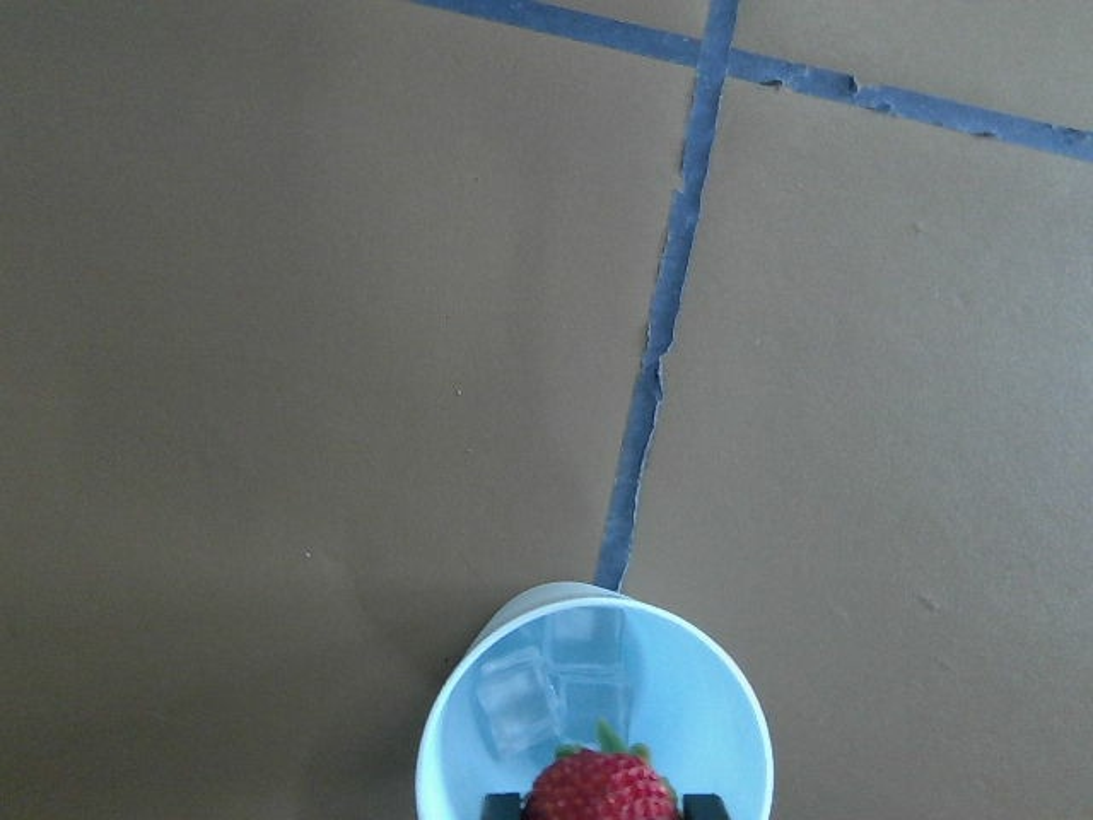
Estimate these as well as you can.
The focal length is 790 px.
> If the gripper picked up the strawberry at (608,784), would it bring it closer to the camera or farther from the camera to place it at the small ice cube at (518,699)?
Farther
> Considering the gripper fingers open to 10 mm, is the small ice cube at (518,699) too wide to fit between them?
Yes
